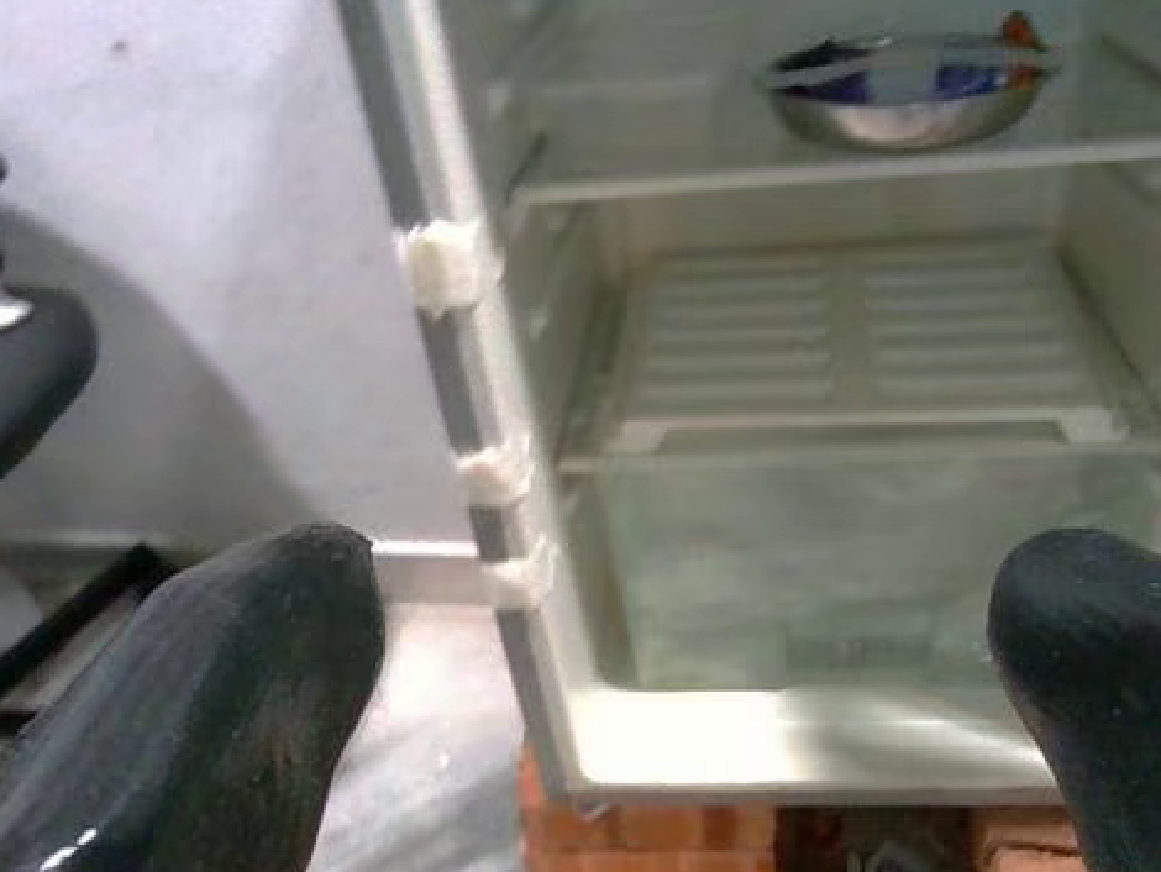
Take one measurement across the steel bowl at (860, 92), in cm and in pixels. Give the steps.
Actual size ≈ 14.4 cm
Endpoints: (764, 92), (1038, 92)
Apparent size = 1038 − 764 = 274 px
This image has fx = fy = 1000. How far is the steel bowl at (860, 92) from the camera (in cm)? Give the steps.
Depth = focal length × actual size ÷ apparent size = 1000 × 14.4 ÷ 274 = 52.6 cm
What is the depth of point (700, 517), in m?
0.689
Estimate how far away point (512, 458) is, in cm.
56.2
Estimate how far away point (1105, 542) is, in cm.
9.1
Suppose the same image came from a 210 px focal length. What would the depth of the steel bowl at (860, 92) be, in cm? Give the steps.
Depth = focal length × actual size ÷ apparent size = 210 × 14.4 ÷ 274 = 11.0 cm
